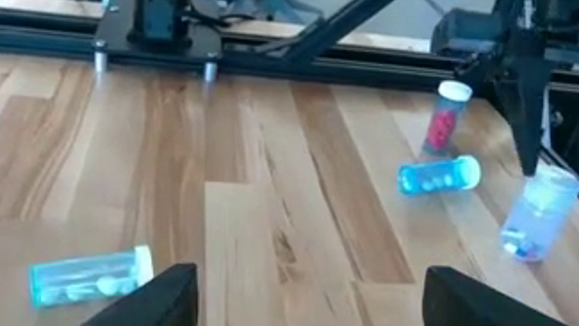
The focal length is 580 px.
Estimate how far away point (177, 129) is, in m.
0.486
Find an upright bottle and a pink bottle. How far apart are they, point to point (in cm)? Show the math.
Upright bottle: pixel (537, 212), depth ≈ 38.2 cm
Pink bottle: pixel (448, 120), depth ≈ 49.5 cm
Offset in the image plane ≈ 8.0 cm
Depth offset = 49.5 - 38.2 = 11.3 cm
Distance = √(offset in the image plane² + depth offset²) = √(8.0² + 11.3²) = 13.8 cm
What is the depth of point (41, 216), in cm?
36.5
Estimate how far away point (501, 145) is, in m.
0.551
